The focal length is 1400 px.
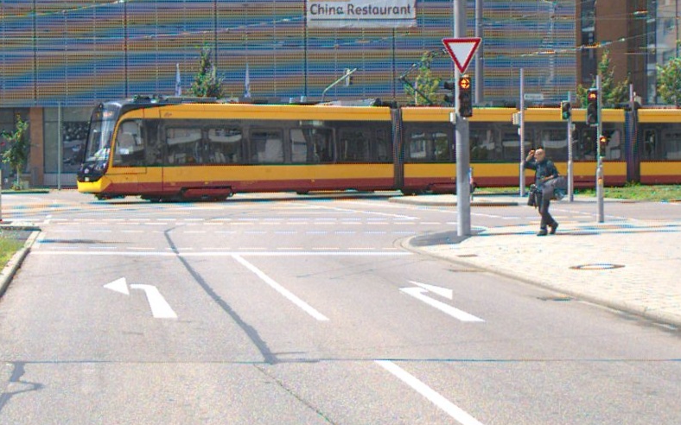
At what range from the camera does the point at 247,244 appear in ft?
86.7

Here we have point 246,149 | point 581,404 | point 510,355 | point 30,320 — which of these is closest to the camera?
point 581,404

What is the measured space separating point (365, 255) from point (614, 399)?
14526 millimetres

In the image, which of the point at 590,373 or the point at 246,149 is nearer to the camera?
the point at 590,373

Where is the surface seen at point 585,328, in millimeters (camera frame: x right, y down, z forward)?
(2405, 1091, 13995)

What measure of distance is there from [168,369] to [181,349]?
1.09 m

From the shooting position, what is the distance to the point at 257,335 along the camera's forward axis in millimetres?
12964

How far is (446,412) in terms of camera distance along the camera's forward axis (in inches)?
352

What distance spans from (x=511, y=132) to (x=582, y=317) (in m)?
44.7

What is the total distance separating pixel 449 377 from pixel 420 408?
1388 mm

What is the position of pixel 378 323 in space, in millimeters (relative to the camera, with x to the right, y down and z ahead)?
(365, 1054, 13982)

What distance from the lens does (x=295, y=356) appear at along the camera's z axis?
37.6ft

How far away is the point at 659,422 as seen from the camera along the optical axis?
8745mm

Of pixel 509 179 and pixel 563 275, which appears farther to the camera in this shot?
pixel 509 179

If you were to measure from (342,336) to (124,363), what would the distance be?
268cm

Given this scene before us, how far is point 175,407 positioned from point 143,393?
54cm

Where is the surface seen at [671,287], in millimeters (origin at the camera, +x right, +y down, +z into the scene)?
(3946, 852, 17039)

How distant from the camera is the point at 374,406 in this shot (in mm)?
9083

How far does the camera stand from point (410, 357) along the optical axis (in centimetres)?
1159

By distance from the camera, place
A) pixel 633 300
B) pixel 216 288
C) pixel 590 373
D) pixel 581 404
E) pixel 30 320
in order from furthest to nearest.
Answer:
pixel 216 288 → pixel 633 300 → pixel 30 320 → pixel 590 373 → pixel 581 404

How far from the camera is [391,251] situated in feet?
82.2

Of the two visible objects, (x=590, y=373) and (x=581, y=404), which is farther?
(x=590, y=373)

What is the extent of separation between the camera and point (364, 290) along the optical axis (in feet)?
57.7
